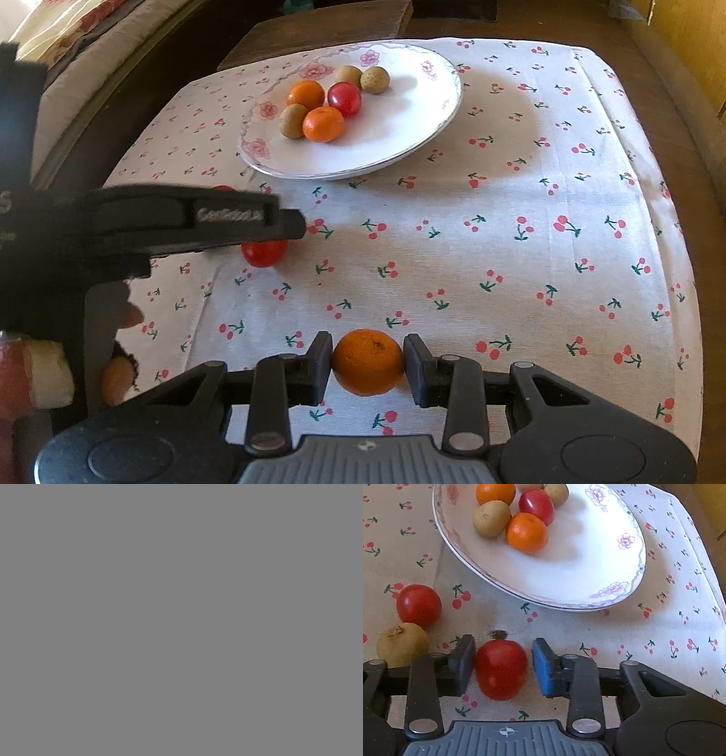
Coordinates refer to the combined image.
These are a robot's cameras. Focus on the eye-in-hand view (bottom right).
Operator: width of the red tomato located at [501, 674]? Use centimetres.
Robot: About 3.1 centimetres.
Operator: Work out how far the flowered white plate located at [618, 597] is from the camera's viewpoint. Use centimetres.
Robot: About 18.4 centimetres.
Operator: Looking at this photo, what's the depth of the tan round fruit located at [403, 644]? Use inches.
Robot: About 5.3 inches.
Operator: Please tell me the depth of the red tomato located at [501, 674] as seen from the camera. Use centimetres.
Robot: About 13.5 centimetres.
